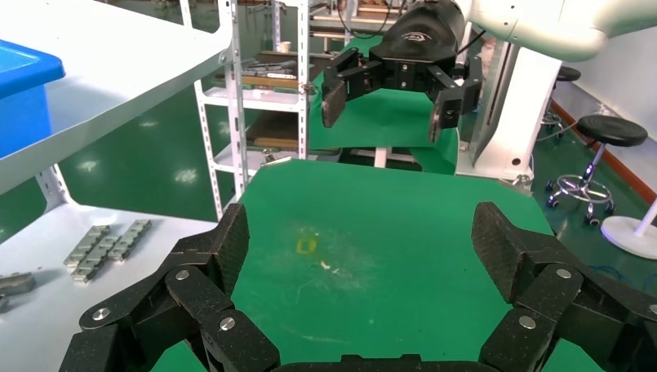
depth from camera for the surface at (418, 276)
Use centimeters. Number only. 58.5
Which of the surface at (628, 102) and the surface at (472, 272) is the camera farther from? surface at (628, 102)
Find the depth of the surface at (37, 113). Use centimeters. Number only. 29.6
need distance the surface at (597, 200) to the surface at (418, 276)
Use centimeters. Number only. 286.0
